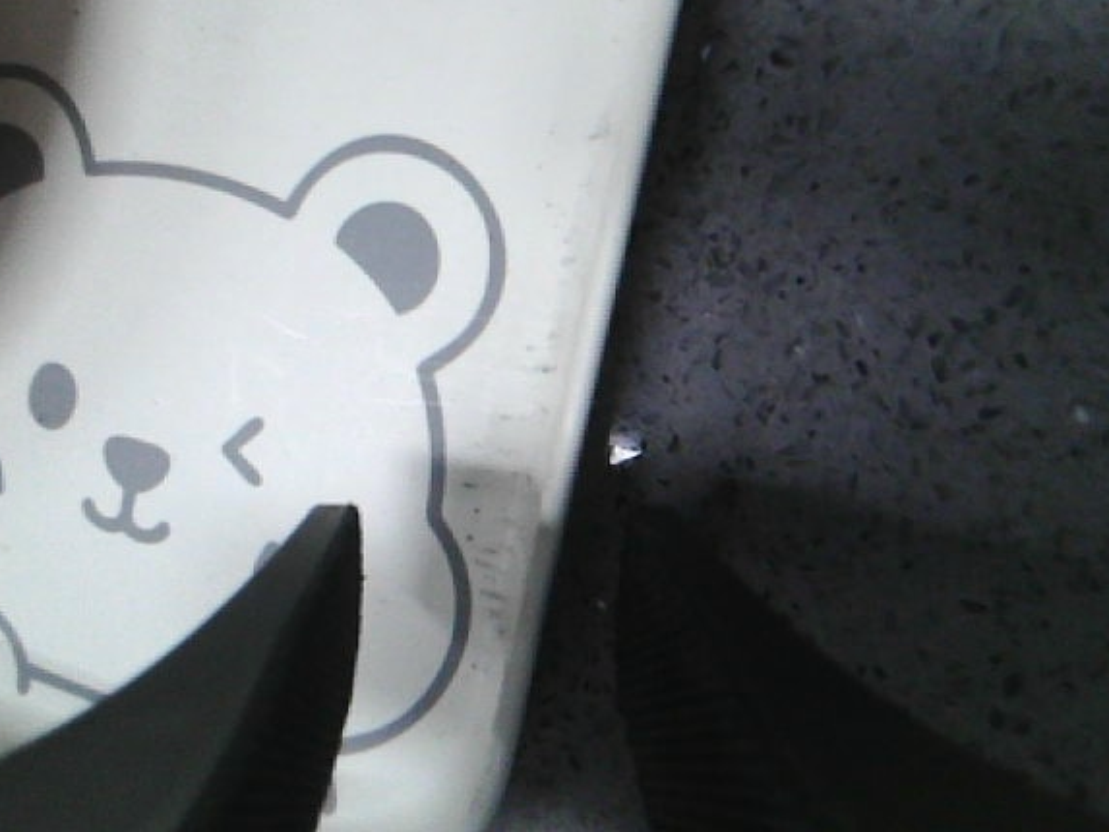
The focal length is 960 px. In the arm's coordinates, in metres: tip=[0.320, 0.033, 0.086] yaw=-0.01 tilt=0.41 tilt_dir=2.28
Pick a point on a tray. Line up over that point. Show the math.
Tray: pixel (266, 97)
Spot straight below the gripper: (523, 551)
Gap right in the image ≈ -0.045 m
Gap up in the image ≈ 0.066 m
Image right, in the arm's axes = (cos(yaw), sin(yaw)) = (cos(-0.01), sin(-0.01)) = (1.000, -0.010)
Image up, in the arm's axes = (-sin(yaw), cos(yaw)) = (0.010, 1.000)
Move = gap right × image right + gap up × image up = -0.045 × (1.000, -0.010) + 0.066 × (0.010, 1.000) = (-0.044, 0.066) m
Target = tip + move = (0.320, 0.033) + (-0.044, 0.066) = (0.276, 0.099) m
Distance to move = √((-0.044)² + 0.066²) = 0.079 m
Lined up already (within 0.02 m)? 0.079 ≥ 0.02, so no
